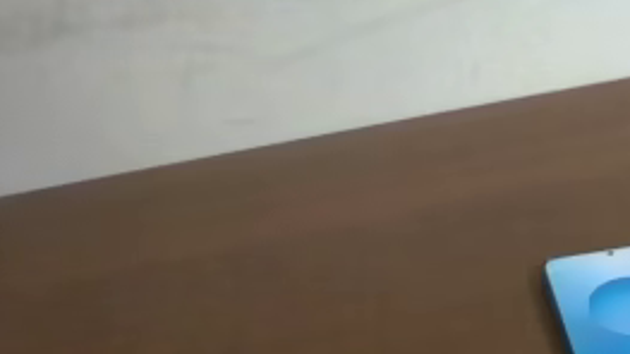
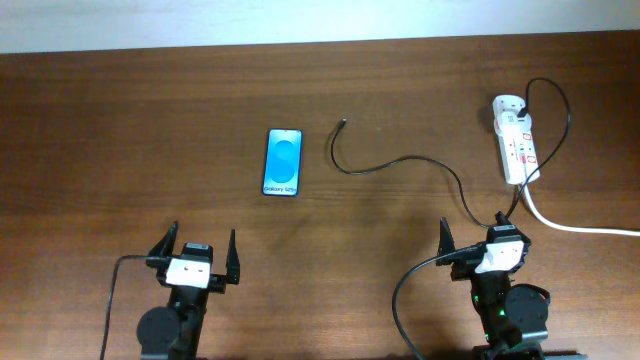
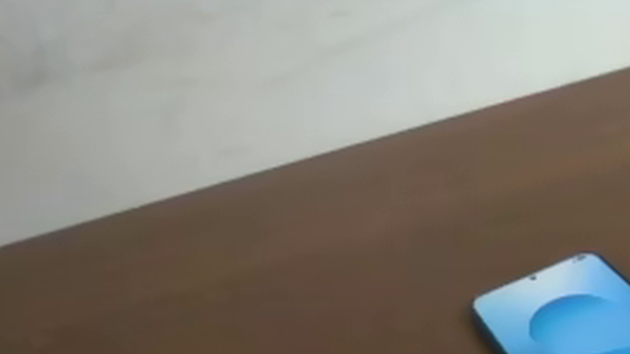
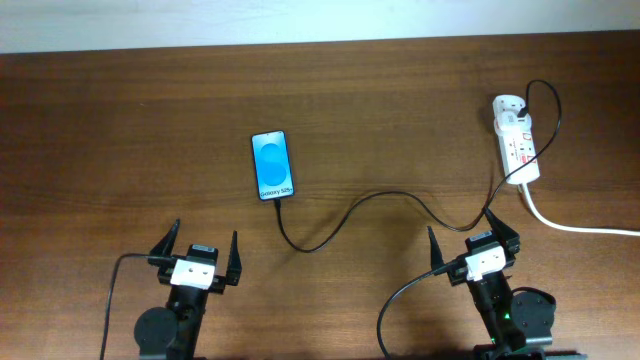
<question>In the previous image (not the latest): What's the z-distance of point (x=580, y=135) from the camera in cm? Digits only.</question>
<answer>54.3</answer>
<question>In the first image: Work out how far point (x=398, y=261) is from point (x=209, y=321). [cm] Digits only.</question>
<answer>11.1</answer>
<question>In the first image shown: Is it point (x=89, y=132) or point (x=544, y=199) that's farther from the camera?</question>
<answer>point (x=89, y=132)</answer>
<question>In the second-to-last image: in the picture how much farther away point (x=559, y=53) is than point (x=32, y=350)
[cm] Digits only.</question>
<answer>12.1</answer>
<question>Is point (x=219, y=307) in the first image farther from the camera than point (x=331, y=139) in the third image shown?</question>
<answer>no</answer>
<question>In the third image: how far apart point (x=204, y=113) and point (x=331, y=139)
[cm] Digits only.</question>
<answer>10.1</answer>
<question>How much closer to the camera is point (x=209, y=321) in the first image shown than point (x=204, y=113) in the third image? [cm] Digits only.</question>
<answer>18.2</answer>
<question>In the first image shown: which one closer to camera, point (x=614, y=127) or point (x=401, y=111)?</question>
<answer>point (x=614, y=127)</answer>
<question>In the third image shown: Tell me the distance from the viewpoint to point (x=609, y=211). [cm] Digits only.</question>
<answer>44.5</answer>
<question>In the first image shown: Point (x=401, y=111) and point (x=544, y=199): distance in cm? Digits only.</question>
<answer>18.0</answer>
